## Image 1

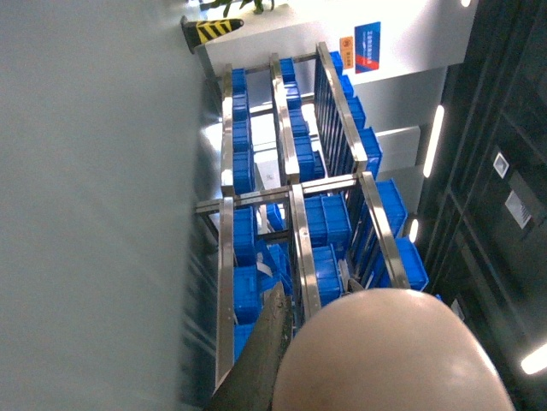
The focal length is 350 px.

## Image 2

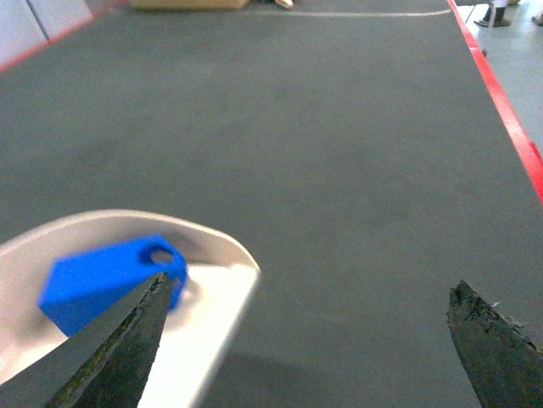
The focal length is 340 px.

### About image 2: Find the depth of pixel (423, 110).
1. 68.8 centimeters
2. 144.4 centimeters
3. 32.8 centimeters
1

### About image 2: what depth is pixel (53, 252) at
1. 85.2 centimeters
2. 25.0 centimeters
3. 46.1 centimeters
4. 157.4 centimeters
2

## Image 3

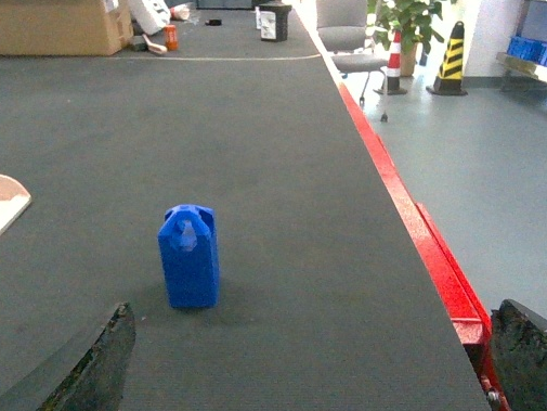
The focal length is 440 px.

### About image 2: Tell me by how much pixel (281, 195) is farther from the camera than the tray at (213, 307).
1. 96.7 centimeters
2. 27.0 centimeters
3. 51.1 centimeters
2

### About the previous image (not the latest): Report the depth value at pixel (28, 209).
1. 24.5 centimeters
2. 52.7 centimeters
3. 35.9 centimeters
2

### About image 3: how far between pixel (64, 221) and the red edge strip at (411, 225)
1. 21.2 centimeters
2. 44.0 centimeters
2

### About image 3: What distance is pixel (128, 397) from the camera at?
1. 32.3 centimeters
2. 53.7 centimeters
1

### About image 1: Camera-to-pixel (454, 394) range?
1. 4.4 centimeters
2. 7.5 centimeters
2

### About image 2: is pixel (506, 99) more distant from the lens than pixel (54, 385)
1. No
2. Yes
2

